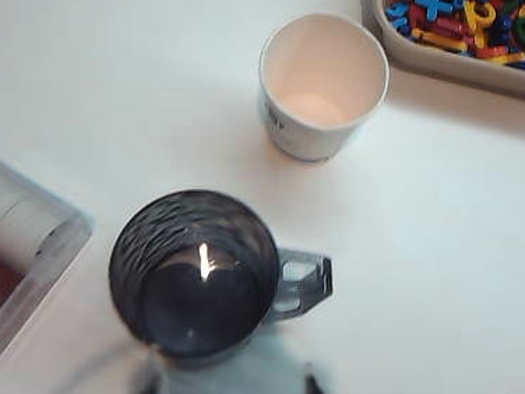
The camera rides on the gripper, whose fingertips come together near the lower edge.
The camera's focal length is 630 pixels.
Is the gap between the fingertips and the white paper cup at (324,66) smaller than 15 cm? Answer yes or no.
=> no
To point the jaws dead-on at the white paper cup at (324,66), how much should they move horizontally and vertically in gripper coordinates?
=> right: 2.4 cm / down: 9.1 cm
